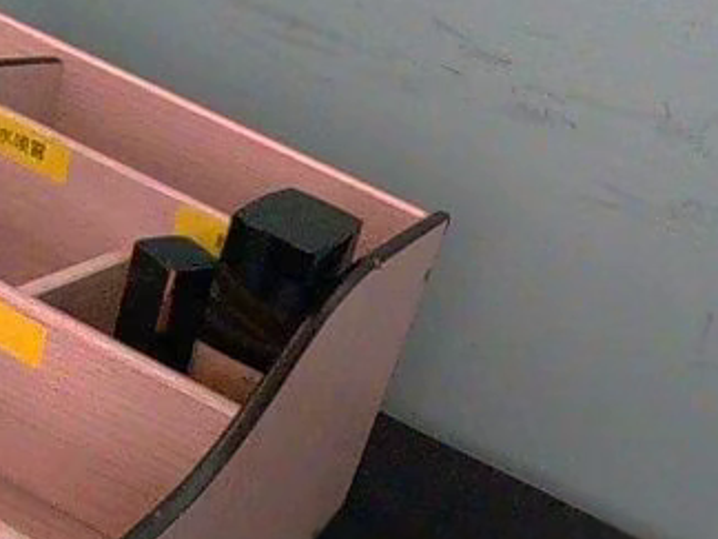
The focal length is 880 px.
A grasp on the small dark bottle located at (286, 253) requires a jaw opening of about 1.1 inches.
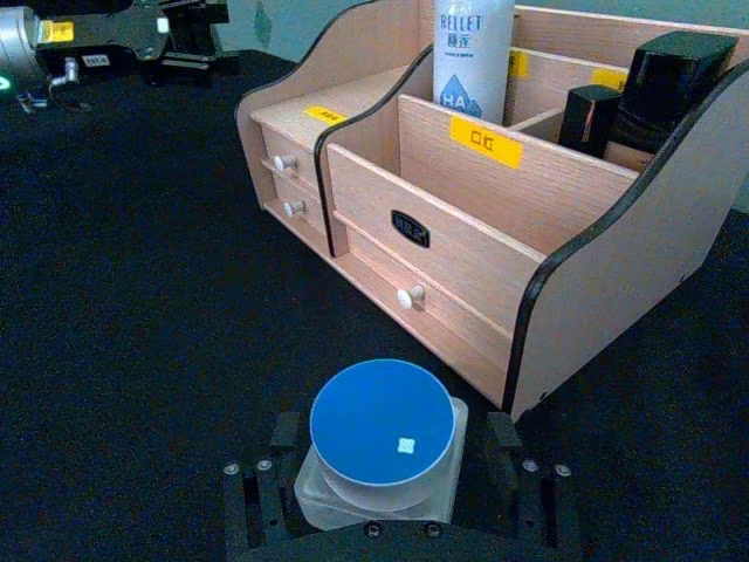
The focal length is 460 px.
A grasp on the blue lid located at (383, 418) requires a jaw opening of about 2.0 inches.
